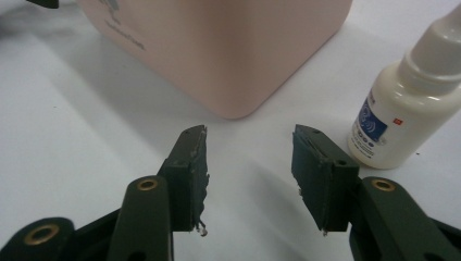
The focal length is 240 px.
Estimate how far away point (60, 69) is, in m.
0.23
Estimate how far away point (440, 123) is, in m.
0.09
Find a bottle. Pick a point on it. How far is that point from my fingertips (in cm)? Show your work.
Where the fingertips would meet: at (248, 144), depth: about 11.2 cm
Bottle: at (401, 114), depth: about 9.3 cm
Ahead = object depth - fingertip depth = 9.3 - 11.2 = -1.9 cm
Right of the fingertips: about 5.9 cm
Down from the fingertips: about -1.3 cm
Distance = sqrt(ahead^2 + right^2 + down^2) = sqrt((-1.9)^2 + 5.9^2 + (-1.3)^2) = 6.3 cm
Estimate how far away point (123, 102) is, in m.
0.19
